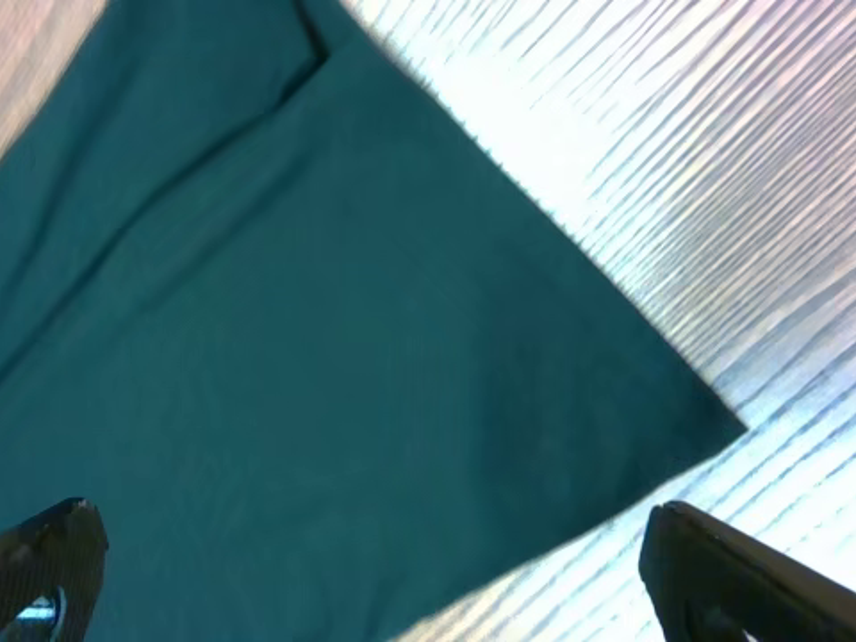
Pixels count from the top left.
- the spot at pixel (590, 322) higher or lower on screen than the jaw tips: Higher.
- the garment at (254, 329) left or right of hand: Left.
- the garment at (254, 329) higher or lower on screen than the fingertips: Higher.
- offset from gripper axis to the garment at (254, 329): 6.4 cm to the left, 6.0 cm down.
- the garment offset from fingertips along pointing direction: 20.3 cm.
